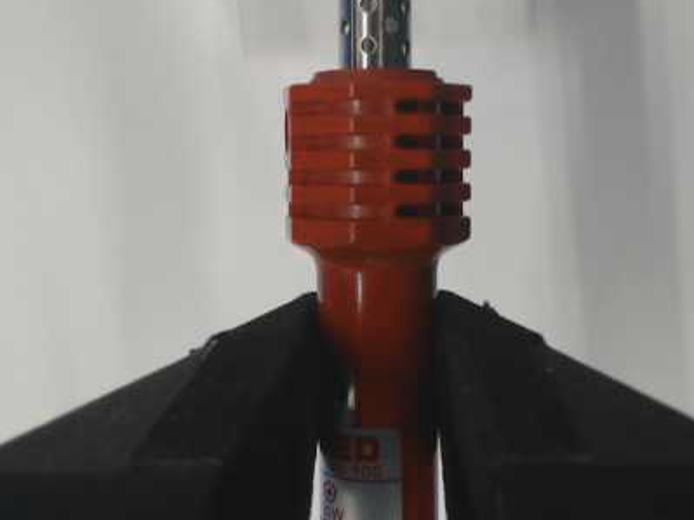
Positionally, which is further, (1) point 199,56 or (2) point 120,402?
(1) point 199,56

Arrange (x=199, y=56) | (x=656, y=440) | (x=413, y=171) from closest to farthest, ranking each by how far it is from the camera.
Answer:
(x=656, y=440) → (x=413, y=171) → (x=199, y=56)

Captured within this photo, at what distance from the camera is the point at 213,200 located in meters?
0.22

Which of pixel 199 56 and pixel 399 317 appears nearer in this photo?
pixel 399 317

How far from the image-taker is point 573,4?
0.715 ft

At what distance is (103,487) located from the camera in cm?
7.8

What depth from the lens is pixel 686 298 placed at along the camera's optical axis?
0.774 ft

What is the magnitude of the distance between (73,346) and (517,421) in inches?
5.99

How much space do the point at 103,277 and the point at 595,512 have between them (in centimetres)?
16.5

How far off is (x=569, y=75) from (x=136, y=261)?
0.306ft

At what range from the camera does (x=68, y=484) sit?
7.9 centimetres

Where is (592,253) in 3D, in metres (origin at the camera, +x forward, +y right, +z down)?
(0.232, 0.051, -0.001)

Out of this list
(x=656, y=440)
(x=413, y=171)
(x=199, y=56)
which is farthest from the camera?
(x=199, y=56)

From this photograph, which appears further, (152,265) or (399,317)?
(152,265)

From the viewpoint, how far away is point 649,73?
22.3 centimetres

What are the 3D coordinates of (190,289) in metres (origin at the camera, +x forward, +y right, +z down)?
(0.229, -0.032, 0.006)

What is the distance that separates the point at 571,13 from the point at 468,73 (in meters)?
0.02

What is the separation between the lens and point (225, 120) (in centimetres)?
22.0

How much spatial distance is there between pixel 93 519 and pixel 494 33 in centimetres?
16.2

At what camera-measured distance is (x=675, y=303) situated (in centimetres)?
23.6

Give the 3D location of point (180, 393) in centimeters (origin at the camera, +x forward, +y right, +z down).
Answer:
(10.4, -1.5, 1.2)

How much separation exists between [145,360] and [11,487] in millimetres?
156

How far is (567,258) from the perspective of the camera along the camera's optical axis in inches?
9.14
